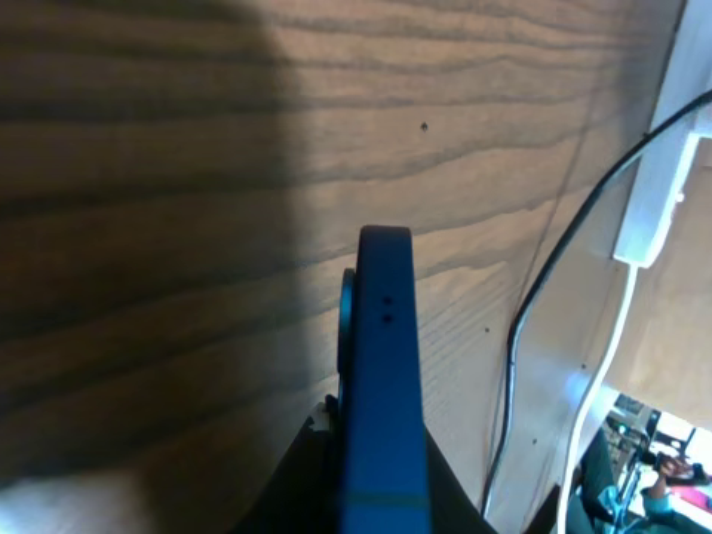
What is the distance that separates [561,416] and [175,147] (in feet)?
1.42

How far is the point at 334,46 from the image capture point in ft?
0.31

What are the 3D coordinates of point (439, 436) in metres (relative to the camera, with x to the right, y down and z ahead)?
(0.036, 0.073, 0.206)

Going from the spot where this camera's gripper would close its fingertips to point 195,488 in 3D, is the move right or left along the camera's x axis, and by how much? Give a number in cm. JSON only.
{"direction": "left", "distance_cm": 3.6}

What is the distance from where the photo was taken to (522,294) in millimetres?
229

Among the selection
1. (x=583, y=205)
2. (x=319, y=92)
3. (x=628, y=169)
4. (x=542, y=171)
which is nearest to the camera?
(x=319, y=92)

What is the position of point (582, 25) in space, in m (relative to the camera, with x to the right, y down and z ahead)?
(0.087, -0.093, 0.181)

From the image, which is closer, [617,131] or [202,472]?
[202,472]

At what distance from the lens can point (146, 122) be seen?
0.07m

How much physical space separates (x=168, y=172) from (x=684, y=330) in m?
0.85

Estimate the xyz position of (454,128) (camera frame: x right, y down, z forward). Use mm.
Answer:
(28, -39, 136)

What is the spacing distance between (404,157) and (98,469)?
9.2cm

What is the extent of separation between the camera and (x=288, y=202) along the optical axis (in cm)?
9.7

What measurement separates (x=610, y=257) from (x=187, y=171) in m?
0.36

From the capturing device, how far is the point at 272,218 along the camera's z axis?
0.10 meters

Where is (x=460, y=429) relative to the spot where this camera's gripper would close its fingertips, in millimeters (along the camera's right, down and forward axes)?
(47, 42, 129)

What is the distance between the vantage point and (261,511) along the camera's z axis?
61mm

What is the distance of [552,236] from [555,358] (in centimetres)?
12.4

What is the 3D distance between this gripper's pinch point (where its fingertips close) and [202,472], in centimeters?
3.7

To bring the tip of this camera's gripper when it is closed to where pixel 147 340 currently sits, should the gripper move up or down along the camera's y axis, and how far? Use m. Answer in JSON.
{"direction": "up", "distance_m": 0.021}

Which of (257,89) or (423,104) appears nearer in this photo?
(257,89)

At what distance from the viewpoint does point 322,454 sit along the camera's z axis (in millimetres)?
77

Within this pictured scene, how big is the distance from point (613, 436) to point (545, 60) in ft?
7.70

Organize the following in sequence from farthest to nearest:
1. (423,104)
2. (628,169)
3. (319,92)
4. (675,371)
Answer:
(675,371)
(628,169)
(423,104)
(319,92)

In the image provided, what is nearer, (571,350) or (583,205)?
(583,205)

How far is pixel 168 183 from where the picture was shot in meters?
0.08

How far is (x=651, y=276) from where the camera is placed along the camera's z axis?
61.1cm
